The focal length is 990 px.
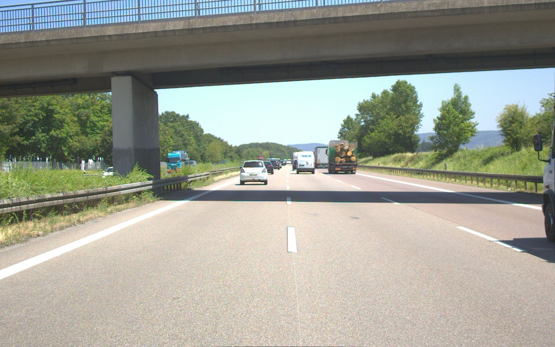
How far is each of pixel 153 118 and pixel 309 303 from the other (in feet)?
111

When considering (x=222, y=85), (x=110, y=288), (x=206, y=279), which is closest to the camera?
(x=110, y=288)

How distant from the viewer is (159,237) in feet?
65.0

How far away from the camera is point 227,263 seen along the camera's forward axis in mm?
14534

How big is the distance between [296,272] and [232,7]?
89.8 ft

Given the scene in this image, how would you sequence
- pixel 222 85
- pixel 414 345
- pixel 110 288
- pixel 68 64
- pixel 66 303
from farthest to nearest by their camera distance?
pixel 222 85, pixel 68 64, pixel 110 288, pixel 66 303, pixel 414 345

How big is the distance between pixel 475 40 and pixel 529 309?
27.1 metres

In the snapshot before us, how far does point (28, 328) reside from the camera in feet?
29.7

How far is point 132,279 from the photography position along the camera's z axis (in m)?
12.7

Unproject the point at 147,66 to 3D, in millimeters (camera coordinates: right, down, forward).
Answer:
(-5253, -4221, 40672)

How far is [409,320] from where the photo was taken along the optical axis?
9.63 metres

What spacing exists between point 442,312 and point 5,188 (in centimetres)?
1282

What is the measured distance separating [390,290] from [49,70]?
33.1 meters

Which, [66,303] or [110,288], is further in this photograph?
[110,288]

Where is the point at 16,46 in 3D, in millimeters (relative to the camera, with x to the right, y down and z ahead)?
(-10474, -4970, 40091)

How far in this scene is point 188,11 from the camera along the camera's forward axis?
133 feet

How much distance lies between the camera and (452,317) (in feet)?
31.8

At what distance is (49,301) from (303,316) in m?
3.05

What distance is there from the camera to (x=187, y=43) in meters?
39.5

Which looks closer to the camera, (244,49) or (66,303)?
(66,303)

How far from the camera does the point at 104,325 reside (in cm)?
921

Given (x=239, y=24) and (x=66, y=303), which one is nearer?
(x=66, y=303)

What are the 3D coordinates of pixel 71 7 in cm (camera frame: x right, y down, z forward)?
(-813, -644, 3945)
